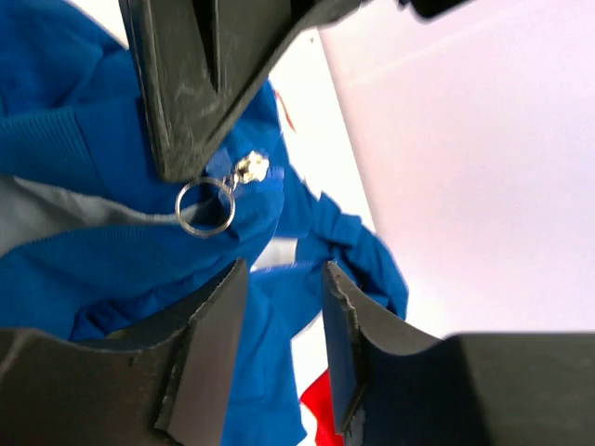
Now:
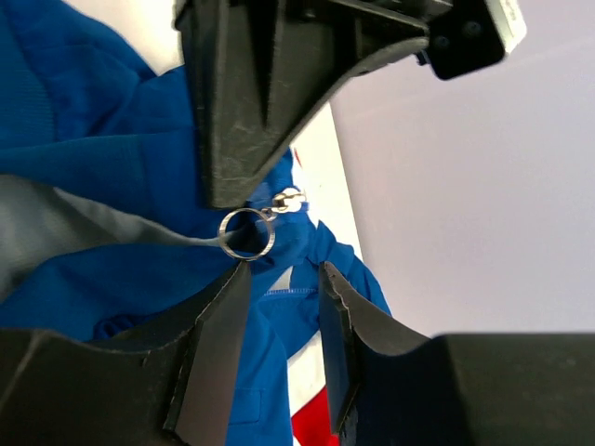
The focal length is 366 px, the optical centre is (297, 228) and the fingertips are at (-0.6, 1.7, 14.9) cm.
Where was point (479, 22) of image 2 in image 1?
out of view
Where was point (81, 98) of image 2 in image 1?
[30, 79]
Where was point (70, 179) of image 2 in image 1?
[14, 163]
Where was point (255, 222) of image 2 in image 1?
[218, 194]
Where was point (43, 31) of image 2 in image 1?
out of view
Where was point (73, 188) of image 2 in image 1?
[24, 173]
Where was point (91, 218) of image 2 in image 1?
[57, 203]
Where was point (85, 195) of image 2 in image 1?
[41, 180]
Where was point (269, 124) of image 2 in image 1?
[220, 83]
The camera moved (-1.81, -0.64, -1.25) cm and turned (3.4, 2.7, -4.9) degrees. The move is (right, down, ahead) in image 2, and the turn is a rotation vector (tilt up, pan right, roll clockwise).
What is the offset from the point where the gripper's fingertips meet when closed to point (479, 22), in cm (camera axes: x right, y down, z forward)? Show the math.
In image 1: out of view, so can't triangulate
Depth ~ 17.7 cm
Right of the camera ~ 8.9 cm
Down from the camera ~ -10.1 cm
From the fingertips = (right, down, depth) - fingertips = (8.9, -10.1, 17.7) - (-0.6, 1.7, 14.9) = (9.5, -11.8, 2.8) cm
Would the fingertips close on that exact spot? no
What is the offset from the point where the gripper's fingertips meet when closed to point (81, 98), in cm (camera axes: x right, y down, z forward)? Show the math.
In image 1: (30, 79)
Lens distortion: small
Corrected for the turn = (30, 79) rotated by (-3.4, -2.7, 4.9) degrees = (23, 76)
Shift in x = 23 - 81 = -58 px
Pixels from centre = 23 - 297 = -274 px
Depth = (focal length * move right - pixels from centre * move ahead) / shift = (366 * (-1.81) - (-274) * (-1.25)) / (-58) = (-662.46 - 342.5) / (-58) = -1004.96 / (-58) = 17.3 cm
Right of the camera ~ -10.4 cm
Down from the camera ~ -6.2 cm
From the fingertips = (right, down, depth) - fingertips = (-10.4, -6.2, 17.3) - (-0.6, 1.7, 14.9) = (-9.8, -7.9, 2.4) cm
Would the fingertips close on that exact spot? no
